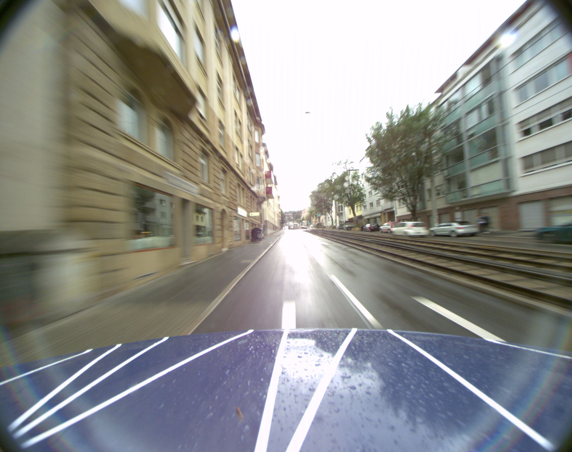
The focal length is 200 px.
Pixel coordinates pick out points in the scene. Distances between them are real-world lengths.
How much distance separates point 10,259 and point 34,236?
1.01 m

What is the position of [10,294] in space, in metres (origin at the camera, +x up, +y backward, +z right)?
(-1.11, -3.34, -4.60)

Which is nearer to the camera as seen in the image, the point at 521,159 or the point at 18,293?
the point at 18,293

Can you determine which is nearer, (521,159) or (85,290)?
(85,290)

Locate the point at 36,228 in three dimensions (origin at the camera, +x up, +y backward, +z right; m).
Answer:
(0.00, -4.15, -5.17)

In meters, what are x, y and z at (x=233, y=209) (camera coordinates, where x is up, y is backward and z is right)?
(1.43, -15.27, -4.06)

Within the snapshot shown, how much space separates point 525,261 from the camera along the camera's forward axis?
7.88 meters

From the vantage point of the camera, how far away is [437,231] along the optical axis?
63.5 ft

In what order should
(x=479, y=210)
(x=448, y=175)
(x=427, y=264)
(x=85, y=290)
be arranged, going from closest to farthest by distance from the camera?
(x=85, y=290) < (x=427, y=264) < (x=479, y=210) < (x=448, y=175)

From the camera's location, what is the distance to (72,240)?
4.08 m

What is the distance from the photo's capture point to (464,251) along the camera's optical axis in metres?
10.8

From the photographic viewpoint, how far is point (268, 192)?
36.0m

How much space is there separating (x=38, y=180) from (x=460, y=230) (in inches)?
925

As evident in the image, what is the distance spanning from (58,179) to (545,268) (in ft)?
43.0

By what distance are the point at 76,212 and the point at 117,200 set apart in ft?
3.26

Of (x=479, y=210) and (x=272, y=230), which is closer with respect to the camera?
(x=479, y=210)

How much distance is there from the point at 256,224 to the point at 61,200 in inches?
804

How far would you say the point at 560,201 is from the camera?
14.0m

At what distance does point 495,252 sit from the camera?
9.25 m

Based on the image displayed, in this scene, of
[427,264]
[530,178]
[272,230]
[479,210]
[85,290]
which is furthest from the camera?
[272,230]

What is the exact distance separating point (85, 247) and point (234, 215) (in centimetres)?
1095

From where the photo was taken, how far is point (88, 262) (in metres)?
4.22

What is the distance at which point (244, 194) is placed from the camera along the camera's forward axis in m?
19.8
